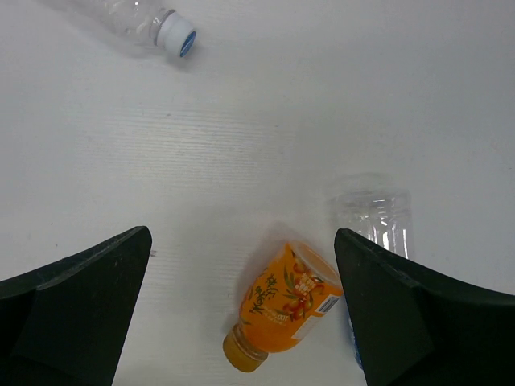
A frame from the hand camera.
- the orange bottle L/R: Right.
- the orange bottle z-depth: 239 millimeters.
